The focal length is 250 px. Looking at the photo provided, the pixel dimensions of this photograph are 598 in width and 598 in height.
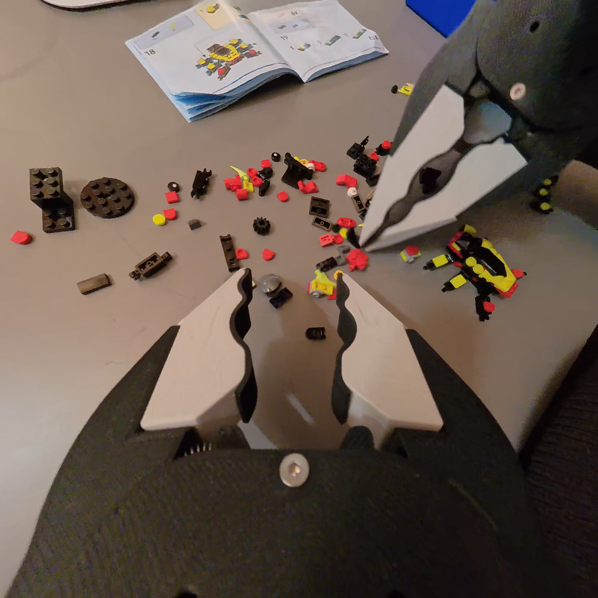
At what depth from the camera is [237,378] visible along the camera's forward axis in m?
0.073

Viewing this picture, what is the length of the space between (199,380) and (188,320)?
0.030 metres

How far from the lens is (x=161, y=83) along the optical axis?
218mm

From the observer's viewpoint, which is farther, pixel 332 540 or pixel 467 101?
pixel 467 101

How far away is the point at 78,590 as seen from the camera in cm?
3.7

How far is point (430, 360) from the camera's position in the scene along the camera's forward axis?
8.0cm

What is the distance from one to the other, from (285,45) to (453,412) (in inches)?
14.01

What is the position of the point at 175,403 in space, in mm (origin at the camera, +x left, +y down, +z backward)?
(33, 28, -67)

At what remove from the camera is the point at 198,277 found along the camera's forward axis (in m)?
0.175

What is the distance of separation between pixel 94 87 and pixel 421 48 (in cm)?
37.1

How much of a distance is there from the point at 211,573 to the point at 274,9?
0.435 metres

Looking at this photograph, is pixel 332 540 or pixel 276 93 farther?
pixel 276 93

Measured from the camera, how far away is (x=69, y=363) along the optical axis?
0.145 metres

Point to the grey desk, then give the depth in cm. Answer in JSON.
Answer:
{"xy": [97, 97], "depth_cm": 20.3}

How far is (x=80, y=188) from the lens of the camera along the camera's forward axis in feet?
0.582

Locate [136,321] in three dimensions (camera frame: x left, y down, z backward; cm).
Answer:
(10.3, 1.4, -15.9)

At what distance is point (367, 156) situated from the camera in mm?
233

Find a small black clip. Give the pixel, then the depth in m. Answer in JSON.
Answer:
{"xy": [315, 333], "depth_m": 0.176}

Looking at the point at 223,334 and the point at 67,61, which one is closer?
the point at 223,334
